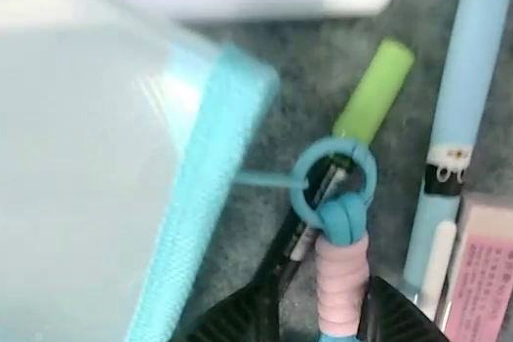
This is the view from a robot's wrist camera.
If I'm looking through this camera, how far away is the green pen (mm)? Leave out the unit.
114
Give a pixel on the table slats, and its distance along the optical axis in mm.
can't see any table slats
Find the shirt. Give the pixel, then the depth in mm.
shirt not visible
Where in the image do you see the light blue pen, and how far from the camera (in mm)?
(461, 133), 114 mm
